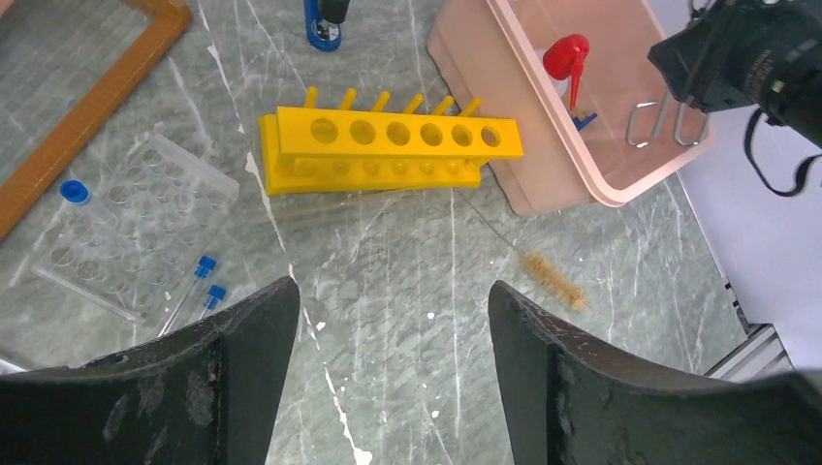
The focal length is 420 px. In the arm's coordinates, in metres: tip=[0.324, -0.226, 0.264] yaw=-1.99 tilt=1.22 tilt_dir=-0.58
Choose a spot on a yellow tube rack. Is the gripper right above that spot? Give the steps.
Yellow tube rack: pixel (340, 149)
Spot straight below the gripper: (290, 329)
Offset right in the image: about 0.014 m
Offset up in the image: about 0.134 m
Image right, in the arm's axes = (cos(yaw), sin(yaw)) = (cos(-1.99), sin(-1.99)) = (-0.407, -0.913)
Image up, in the arm's axes = (-sin(yaw), cos(yaw)) = (0.913, -0.407)
Move = offset right * image right + offset up * image up = 0.014 * (-0.407, -0.913) + 0.134 * (0.913, -0.407) = (0.117, -0.067) m
Goal = tip + move = (0.324, -0.226) + (0.117, -0.067) = (0.441, -0.293) m
Length of the move = sqrt(0.117^2 + (-0.067)^2) = 0.135 m
Lined up (within 0.02 m)? 0.135 >= 0.02, so no
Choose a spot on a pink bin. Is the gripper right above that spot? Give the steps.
Pink bin: pixel (578, 167)
Spot straight below the gripper: (290, 329)
Offset right in the image: about 0.213 m
Offset up in the image: about 0.138 m
Image right, in the arm's axes = (cos(yaw), sin(yaw)) = (cos(-1.99), sin(-1.99)) = (-0.407, -0.913)
Image up, in the arm's axes = (-sin(yaw), cos(yaw)) = (0.913, -0.407)
Move = offset right * image right + offset up * image up = 0.213 * (-0.407, -0.913) + 0.138 * (0.913, -0.407) = (0.039, -0.251) m
Goal = tip + move = (0.324, -0.226) + (0.039, -0.251) = (0.363, -0.477) m
Length of the move = sqrt(0.039^2 + (-0.251)^2) = 0.254 m
Lined up (within 0.02 m)? 0.254 >= 0.02, so no
